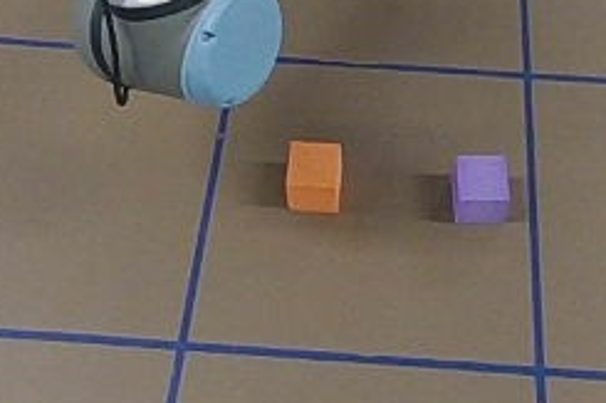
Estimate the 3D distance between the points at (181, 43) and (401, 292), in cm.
43.9
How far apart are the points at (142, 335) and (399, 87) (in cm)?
45.2
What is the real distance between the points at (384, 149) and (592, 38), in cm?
34.4
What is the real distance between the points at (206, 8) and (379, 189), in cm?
43.8
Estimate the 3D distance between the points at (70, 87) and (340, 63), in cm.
36.2
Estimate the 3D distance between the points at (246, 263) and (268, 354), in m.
0.115
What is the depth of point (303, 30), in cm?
127.3
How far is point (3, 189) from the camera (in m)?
1.132
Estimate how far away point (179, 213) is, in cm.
111.5
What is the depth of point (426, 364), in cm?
100.6
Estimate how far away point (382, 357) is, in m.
1.012
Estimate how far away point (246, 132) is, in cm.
118.0
